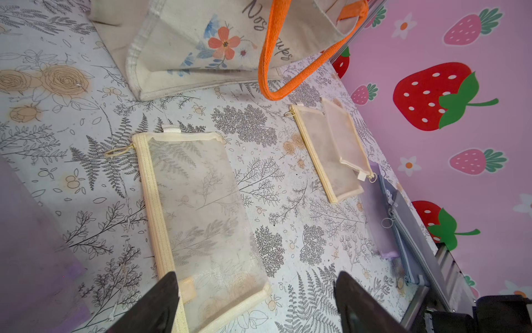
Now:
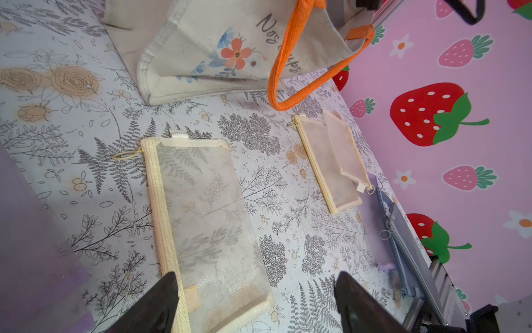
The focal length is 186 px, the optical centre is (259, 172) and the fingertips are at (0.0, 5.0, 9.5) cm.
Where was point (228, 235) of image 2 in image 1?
[223, 227]
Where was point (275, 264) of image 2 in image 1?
[272, 254]
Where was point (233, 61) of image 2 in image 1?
[221, 51]
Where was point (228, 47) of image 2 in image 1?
[215, 37]
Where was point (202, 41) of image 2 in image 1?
[188, 32]
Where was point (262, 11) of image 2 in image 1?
out of view
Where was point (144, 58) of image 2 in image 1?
[131, 53]
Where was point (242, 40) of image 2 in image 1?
[229, 28]
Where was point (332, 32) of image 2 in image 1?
[319, 13]
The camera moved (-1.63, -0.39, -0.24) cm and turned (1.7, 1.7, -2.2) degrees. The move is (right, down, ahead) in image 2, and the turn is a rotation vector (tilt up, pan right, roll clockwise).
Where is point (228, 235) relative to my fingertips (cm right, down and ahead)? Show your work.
Same point in image 1: (223, 227)
Lens distortion: small
Corrected for the turn = (223, 227) rotated by (-1.7, -1.7, 2.2) degrees = (215, 232)
Disparity in x = 215 - 228 = -13 px
Pixels from centre = 215 - 259 = -44 px
Depth = (focal length * move right - pixels from centre * move ahead) / disparity = (186 * (-1.63) - (-44) * (-0.24)) / (-13) = (-303.18 - 10.56) / (-13) = -313.74 / (-13) = 24.1 cm
Right of the camera ≈ -4.1 cm
Down from the camera ≈ 7.6 cm
Offset = (right, down, depth) - fingertips = (-4.1, 7.6, 24.1) - (0.0, 5.0, 9.5) = (-4.1, 2.6, 14.6) cm
Between the fingers? no
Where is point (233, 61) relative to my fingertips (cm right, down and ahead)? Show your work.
Same point in image 1: (221, 51)
Lens distortion: small
Corrected for the turn = (221, 51) rotated by (-1.7, -1.7, 2.2) degrees = (221, 57)
Disparity in x = 221 - 233 = -12 px
Pixels from centre = 221 - 259 = -38 px
Depth = (focal length * move right - pixels from centre * move ahead) / disparity = (186 * (-1.63) - (-38) * (-0.24)) / (-12) = (-303.18 - 9.12) / (-12) = -312.3 / (-12) = 26.0 cm
Right of the camera ≈ -3.7 cm
Down from the camera ≈ -14.6 cm
Offset = (right, down, depth) - fingertips = (-3.7, -14.6, 26.0) - (0.0, 5.0, 9.5) = (-3.7, -19.6, 16.5) cm
Between the fingers? no
